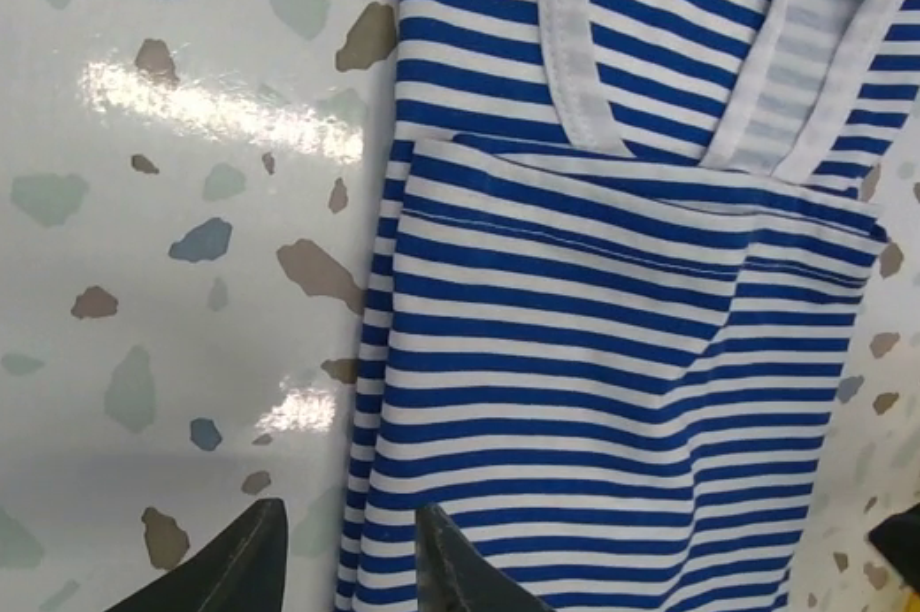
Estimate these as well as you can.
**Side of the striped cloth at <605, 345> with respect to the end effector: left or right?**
Right

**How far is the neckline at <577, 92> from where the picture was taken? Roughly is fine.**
8in

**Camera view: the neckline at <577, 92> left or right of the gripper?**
Right

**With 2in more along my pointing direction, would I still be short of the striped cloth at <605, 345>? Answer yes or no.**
Yes

